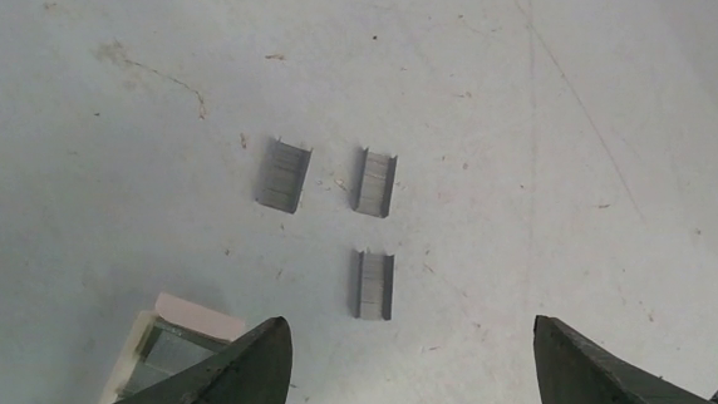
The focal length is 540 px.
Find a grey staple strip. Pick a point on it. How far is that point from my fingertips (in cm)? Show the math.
Where the fingertips would meet: at (411, 330), depth ≈ 14.9 cm
Grey staple strip: at (379, 163), depth ≈ 22.0 cm
Forward = object depth − fingertip depth = 22.0 − 14.9 = 7.1 cm
Right of the fingertips ≈ -1.4 cm
Down from the fingertips ≈ -5.9 cm
Total distance = √(forward² + right² + down²) = √(7.1² + (-1.4)² + (-5.9)²) = 9.3 cm
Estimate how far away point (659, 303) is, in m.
0.269
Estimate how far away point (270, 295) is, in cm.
19.7
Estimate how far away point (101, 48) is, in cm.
18.6
